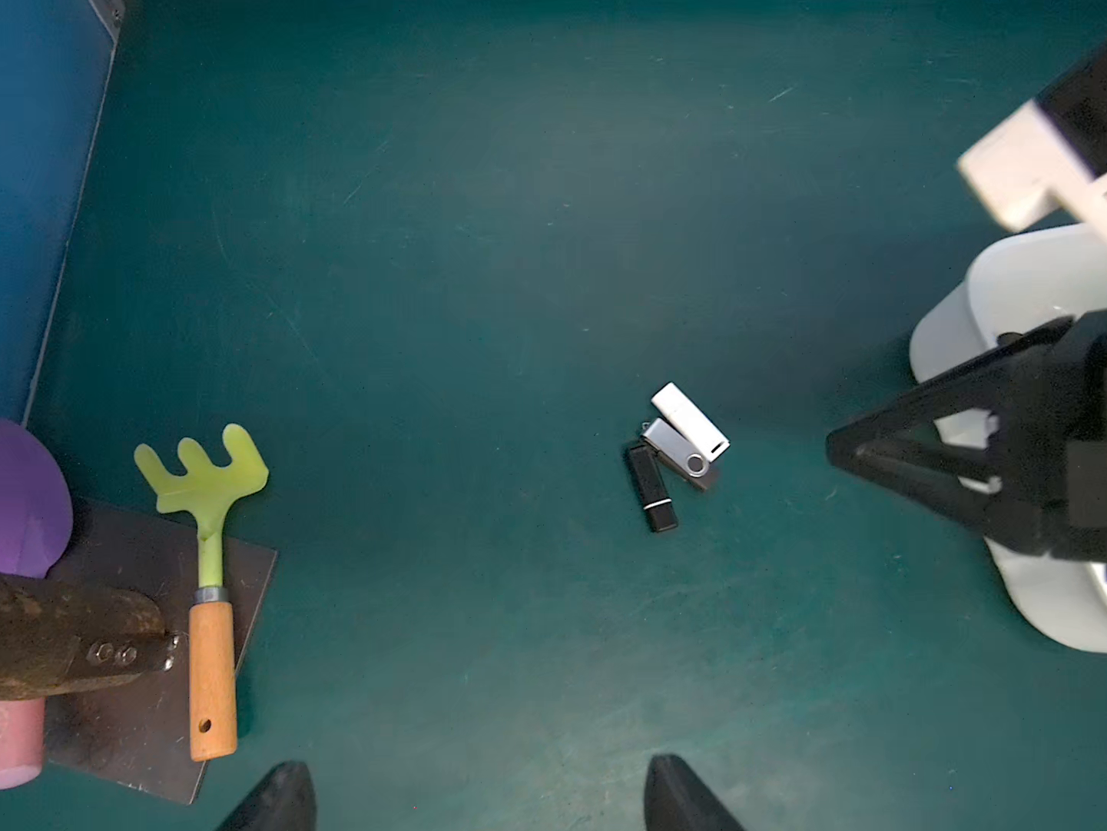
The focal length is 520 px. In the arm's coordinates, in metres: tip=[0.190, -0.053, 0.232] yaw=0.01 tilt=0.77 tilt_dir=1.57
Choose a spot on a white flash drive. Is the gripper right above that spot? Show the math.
White flash drive: pixel (672, 404)
Where the gripper would land: (481, 660)
Error right in the image: about 0.129 m
Error up in the image: about 0.150 m
Image right, in the arm's axes = (cos(yaw), sin(yaw)) = (cos(0.01), sin(0.01)) = (1.000, 0.010)
Image up, in the arm's axes = (-sin(yaw), cos(yaw)) = (-0.010, 1.000)
Move = error right * image right + error up * image up = 0.129 * (1.000, 0.010) + 0.150 * (-0.010, 1.000) = (0.128, 0.151) m
Target = tip + move = (0.190, -0.053) + (0.128, 0.151) = (0.318, 0.098) m
Length of the move = sqrt(0.128^2 + 0.151^2) = 0.198 m
Lined up (within 0.02 m)? 0.198 >= 0.02, so no
